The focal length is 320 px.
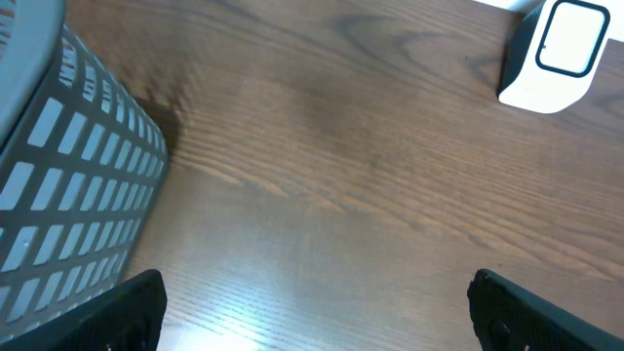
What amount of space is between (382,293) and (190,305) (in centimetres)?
23.8

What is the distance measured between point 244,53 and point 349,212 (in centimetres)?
26.0

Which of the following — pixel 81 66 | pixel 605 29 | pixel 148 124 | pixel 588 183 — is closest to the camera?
pixel 81 66

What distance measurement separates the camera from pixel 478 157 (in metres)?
0.434

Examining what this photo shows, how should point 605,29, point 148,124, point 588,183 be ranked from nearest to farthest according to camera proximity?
1. point 148,124
2. point 605,29
3. point 588,183

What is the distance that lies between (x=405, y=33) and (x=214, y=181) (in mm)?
339

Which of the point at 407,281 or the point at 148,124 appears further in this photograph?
the point at 407,281

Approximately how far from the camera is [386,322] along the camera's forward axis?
394 millimetres

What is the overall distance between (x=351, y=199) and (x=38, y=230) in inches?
12.29

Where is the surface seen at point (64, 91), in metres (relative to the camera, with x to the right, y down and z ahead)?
(-0.137, -0.047, 0.172)

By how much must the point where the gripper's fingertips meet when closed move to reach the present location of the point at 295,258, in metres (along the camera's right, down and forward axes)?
(-0.021, 0.071, 0.304)

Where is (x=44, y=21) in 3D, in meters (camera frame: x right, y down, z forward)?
(-0.118, -0.068, 0.137)

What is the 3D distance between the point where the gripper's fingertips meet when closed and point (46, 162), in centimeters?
17.3

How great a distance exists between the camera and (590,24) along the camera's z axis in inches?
14.92

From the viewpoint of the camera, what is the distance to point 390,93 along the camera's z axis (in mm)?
440

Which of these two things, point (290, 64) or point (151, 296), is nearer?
point (151, 296)

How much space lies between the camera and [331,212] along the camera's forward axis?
41.1cm

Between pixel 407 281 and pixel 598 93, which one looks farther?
pixel 598 93

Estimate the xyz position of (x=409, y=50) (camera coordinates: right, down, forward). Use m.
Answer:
(0.137, -0.180, 0.451)

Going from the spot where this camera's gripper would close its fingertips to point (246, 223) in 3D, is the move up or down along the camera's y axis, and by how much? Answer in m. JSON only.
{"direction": "down", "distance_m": 0.027}

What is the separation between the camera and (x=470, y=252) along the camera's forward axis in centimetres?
41.4

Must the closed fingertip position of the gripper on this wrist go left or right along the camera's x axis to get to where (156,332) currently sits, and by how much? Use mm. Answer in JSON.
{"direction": "left", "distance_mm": 46}

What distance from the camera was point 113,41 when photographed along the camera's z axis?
42.8cm

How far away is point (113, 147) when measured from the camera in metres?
0.242

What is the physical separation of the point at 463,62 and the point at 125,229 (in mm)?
480

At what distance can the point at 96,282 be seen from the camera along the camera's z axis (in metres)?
0.291

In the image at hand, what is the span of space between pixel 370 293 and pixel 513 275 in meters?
0.193
